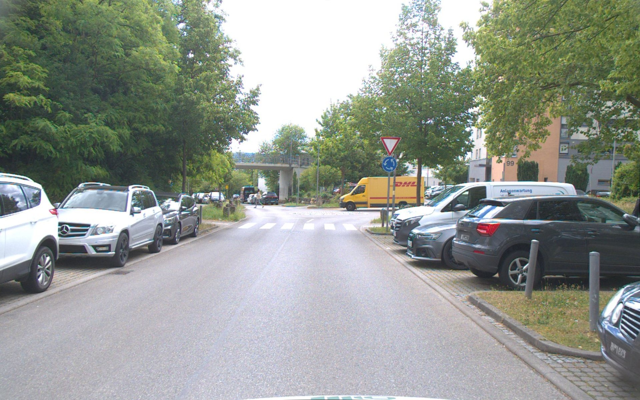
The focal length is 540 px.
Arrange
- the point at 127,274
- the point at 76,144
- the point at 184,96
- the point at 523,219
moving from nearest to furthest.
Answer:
the point at 523,219, the point at 127,274, the point at 76,144, the point at 184,96

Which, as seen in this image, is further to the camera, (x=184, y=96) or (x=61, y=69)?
(x=184, y=96)

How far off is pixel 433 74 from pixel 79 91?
1274 cm

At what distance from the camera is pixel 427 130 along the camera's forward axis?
2369cm

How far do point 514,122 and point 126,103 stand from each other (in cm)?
1698

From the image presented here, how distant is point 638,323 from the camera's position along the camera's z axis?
4065 millimetres

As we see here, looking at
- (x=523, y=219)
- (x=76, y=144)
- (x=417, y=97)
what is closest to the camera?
(x=523, y=219)

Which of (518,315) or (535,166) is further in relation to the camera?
(535,166)

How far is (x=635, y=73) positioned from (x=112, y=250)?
32.4ft

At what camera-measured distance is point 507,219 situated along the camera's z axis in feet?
29.0

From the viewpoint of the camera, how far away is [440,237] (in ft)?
37.3

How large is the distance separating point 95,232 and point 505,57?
8.16m

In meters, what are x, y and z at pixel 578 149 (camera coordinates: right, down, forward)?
(11.16, -2.00, 23.69)

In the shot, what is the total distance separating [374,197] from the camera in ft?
145

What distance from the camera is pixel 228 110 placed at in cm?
1999

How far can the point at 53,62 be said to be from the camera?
1864 cm

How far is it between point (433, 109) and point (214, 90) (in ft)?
29.2

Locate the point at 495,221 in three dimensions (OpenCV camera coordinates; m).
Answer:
(2.78, 0.38, 8.78)

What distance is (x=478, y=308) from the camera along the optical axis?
7.32 meters

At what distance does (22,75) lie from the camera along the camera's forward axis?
603 inches

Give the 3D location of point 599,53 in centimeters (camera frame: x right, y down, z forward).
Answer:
(378, -188, 741)

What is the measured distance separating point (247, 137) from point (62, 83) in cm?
696

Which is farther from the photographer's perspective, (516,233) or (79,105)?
(79,105)
